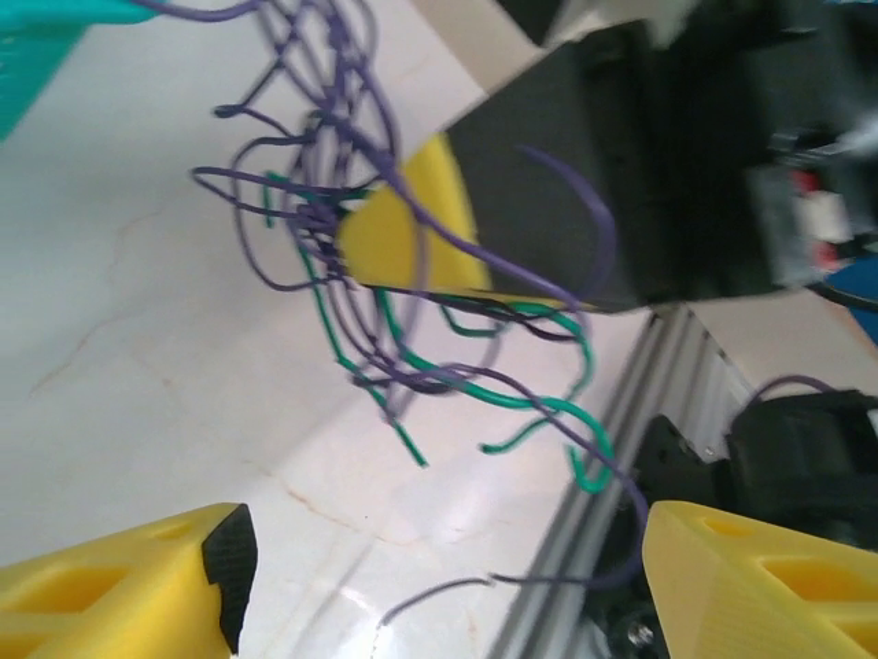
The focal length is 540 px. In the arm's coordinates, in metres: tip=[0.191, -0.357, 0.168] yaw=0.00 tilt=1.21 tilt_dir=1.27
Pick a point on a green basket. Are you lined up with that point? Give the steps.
Green basket: at (32, 58)
Where the gripper would land, going straight down: (191, 637)
Error right in the picture ≈ -0.117 m
Error up in the picture ≈ 0.157 m
Picture right, in the arm's axes = (cos(yaw), sin(yaw)) = (cos(0.00), sin(0.00)) = (1.000, 0.000)
Picture up, in the arm's axes = (-sin(yaw), cos(yaw)) = (0.000, 1.000)
Move = error right × picture right + error up × picture up = -0.117 × (1.000, 0.000) + 0.157 × (0.000, 1.000) = (-0.117, 0.157) m
Target = tip + move = (0.191, -0.357) + (-0.117, 0.157) = (0.074, -0.200) m
Length of the move = √((-0.117)² + 0.157²) = 0.196 m
Lined up (within 0.02 m)? 0.196 ≥ 0.02, so no
